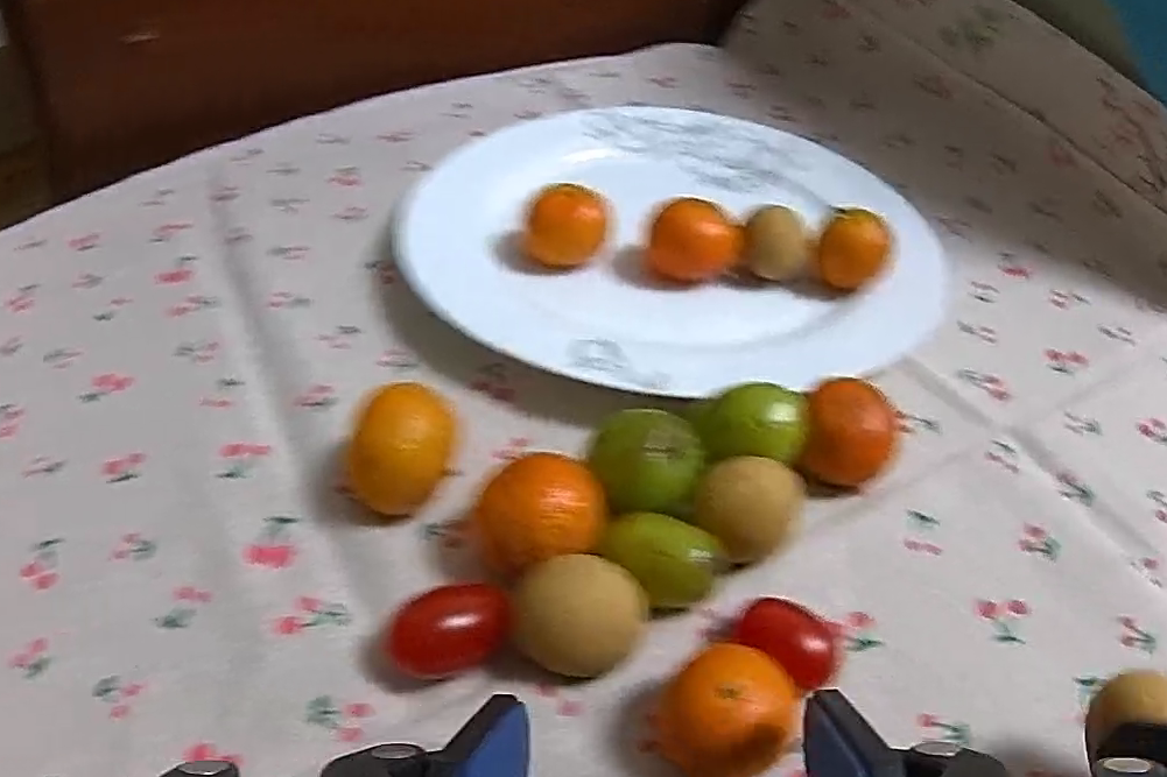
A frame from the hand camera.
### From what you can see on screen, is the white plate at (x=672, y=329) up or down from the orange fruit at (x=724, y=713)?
up

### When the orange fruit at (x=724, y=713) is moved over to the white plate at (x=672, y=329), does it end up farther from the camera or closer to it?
farther

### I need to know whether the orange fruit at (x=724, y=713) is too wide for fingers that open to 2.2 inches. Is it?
no

